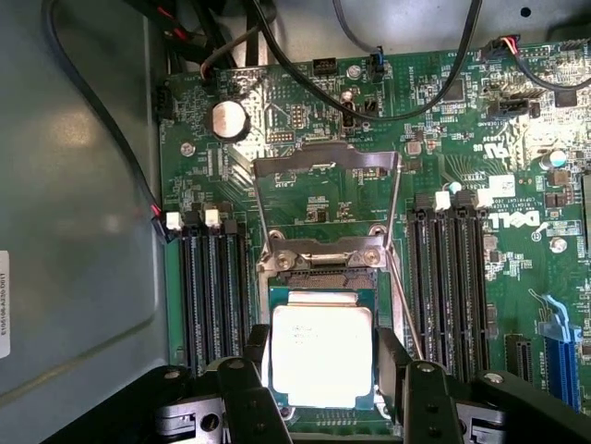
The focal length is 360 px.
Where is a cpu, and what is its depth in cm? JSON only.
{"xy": [320, 356], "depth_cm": 13.9}
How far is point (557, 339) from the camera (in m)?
0.178
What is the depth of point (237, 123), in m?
0.197
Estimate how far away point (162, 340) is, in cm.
19.8
